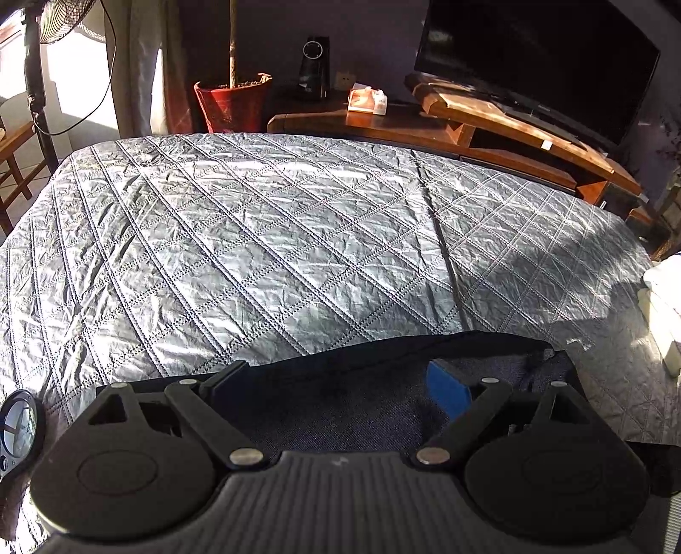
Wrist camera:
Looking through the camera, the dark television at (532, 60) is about 75.5 centimetres away.
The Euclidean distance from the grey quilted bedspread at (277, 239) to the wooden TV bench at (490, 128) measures 89.5 centimetres.
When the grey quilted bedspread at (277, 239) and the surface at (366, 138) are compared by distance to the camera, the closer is the grey quilted bedspread at (277, 239).
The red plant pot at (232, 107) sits 81.4 centimetres from the camera.
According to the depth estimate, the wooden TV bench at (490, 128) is 85.4 centimetres from the camera.
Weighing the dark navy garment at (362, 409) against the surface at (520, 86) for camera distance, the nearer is the dark navy garment at (362, 409).
